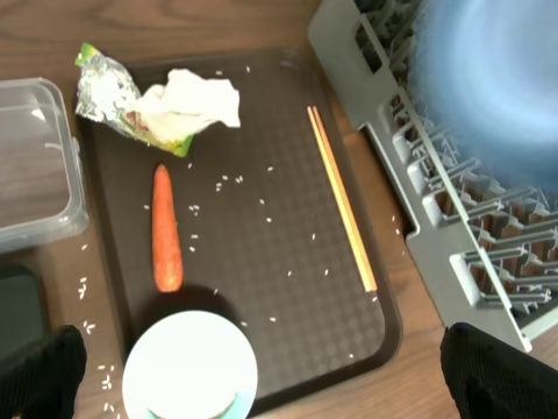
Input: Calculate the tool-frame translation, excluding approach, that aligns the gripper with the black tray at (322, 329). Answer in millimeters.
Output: 66 mm to the right, 234 mm down
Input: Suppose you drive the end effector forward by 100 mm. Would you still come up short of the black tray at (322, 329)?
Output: yes
